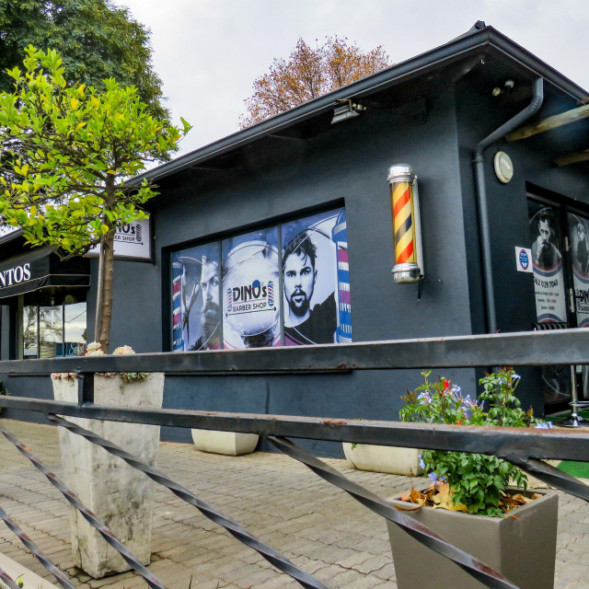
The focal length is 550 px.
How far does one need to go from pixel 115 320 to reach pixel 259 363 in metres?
7.91

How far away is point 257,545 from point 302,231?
533 cm

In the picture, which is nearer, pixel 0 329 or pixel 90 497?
pixel 90 497

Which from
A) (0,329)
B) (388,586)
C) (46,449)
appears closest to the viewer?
(388,586)

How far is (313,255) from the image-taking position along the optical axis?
615 cm

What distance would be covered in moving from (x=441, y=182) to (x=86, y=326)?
719cm

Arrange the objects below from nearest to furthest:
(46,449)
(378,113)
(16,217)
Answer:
(16,217) → (378,113) → (46,449)

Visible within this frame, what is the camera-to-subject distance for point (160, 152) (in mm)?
4516

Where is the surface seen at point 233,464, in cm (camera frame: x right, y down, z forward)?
(-62, 173, 563)

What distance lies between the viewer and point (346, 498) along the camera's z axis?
415cm

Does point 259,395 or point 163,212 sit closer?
point 259,395

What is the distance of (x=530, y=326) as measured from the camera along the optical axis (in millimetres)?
5449

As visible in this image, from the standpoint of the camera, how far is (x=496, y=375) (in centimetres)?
235

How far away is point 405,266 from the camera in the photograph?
4855 mm

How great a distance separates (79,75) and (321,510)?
523 inches

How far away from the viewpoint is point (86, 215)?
4.73 meters

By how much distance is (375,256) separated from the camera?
5426mm

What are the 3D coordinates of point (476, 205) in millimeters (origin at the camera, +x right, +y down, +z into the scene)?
(1661, -812, 5039)

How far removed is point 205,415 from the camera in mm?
1233

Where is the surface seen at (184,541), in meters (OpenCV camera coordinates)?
(-0.67, 1.50, 3.35)

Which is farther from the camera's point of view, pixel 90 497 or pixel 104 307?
pixel 104 307

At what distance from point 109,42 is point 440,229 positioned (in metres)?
13.2

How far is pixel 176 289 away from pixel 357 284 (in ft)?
10.7
